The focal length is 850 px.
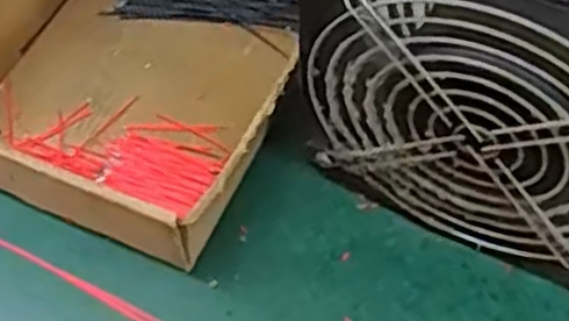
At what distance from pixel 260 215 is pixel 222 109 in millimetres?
62

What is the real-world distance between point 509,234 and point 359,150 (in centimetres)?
7.0

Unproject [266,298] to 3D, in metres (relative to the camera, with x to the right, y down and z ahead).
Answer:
(-0.008, 0.059, 0.366)

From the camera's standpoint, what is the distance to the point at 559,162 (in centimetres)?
30.3

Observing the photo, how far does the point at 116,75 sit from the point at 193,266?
116mm

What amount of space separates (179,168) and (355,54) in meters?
0.12

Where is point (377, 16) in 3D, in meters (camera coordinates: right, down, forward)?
(0.032, -0.049, 0.288)

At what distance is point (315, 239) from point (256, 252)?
2.7cm

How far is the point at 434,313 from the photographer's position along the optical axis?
0.36 metres

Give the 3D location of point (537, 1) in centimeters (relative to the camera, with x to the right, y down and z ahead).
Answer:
(7.6, -4.8, 25.6)

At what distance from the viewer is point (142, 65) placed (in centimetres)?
43.3

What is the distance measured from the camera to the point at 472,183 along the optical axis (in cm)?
33.7

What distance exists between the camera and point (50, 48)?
0.44 meters

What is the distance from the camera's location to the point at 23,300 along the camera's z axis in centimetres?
37.2

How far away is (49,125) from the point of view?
409mm

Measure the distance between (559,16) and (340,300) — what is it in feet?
0.53

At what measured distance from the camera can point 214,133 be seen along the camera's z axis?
1.348 feet

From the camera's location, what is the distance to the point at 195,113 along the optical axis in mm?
415
